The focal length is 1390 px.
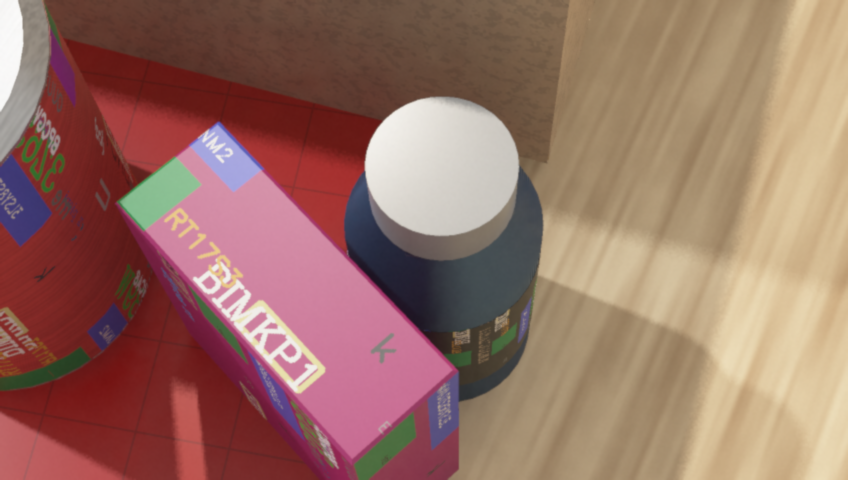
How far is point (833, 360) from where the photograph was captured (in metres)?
0.354

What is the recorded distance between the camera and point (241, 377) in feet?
1.062

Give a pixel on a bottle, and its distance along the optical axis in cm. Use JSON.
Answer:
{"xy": [451, 234], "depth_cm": 26.6}

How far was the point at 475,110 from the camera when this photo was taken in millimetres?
276

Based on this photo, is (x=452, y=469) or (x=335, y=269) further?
(x=452, y=469)

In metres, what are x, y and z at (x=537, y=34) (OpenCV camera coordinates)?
(0.026, -0.047, 0.317)

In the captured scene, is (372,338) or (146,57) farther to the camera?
(146,57)

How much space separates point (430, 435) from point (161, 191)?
75mm

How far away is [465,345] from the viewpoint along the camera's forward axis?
30.9 centimetres

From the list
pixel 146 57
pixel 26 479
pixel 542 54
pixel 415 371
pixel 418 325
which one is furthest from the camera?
pixel 146 57

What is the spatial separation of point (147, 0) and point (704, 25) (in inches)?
6.07

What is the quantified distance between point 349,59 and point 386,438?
125 millimetres

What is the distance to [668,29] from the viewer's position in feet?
1.285

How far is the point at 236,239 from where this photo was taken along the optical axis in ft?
0.909

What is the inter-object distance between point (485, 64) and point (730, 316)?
0.092 m

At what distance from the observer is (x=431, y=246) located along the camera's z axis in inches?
10.68

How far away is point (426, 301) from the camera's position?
0.288m

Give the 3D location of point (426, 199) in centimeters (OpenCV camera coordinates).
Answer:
(0.0, -0.8, 26.9)
